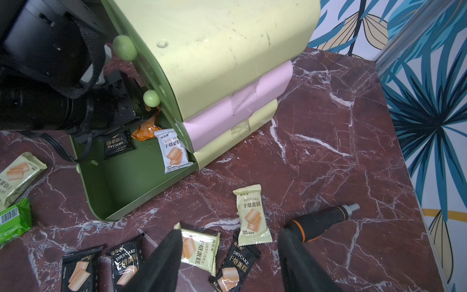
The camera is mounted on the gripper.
The black packet at (86, 257): still ahead of the fingertips after they advance 3.7 cm in the direction they face?
[A] No
[B] Yes
Answer: B
The white packet at (172, 147): still ahead of the fingertips after they advance 10 cm in the direction they face?
[A] No
[B] Yes
Answer: B
The cream packet at (255, 233): still ahead of the fingertips after they advance 20 cm in the direction they face?
[A] No
[B] Yes
Answer: A
By how much, and which way, is the white packet at (172, 147) off to the side of the gripper?
[A] 11.2 cm right
[B] 11.2 cm left
Answer: B
How far must I translate sideways so my jaws align with the black packet at (86, 257)?
[A] 21.4 cm left
[B] 21.4 cm right
Answer: A
Is the cream packet at (255, 233) on the left or right of the gripper as seen in the photo?
[A] left
[B] right
Answer: B
Check the wrist cam and decide if the hand goes up or down to aim at the black packet at (86, 257).
[A] down
[B] up
Answer: A
